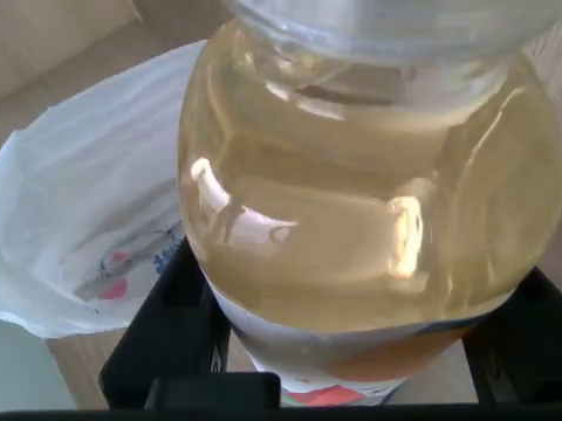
<question>the depth at the surface at (47, 218), in centimetres? Roughly is fine.</question>
<answer>38 cm</answer>
<question>Distance of the surface at (19, 90) from the lens, in centimetres? Roughly is fine.</question>
<answer>62 cm</answer>
<question>i need the depth for the surface at (4, 377)
Give it in centimetres. Roughly is fine.</question>
<answer>117 cm</answer>
<question>Quick one: depth of the surface at (60, 76), in centimetres? Roughly is fine.</question>
<answer>62 cm</answer>
<question>What's the distance to the surface at (16, 377) from the camera position, in centimetres? Roughly is fine.</question>
<answer>117 cm</answer>
<question>how far apart the surface at (47, 218) and the surface at (4, 377)
Give it in centimetres. Roughly is fine.</question>
<answer>111 cm</answer>
<question>What depth does the camera see the surface at (5, 123) at, in centimetres? Roughly is fine.</question>
<answer>58 cm</answer>
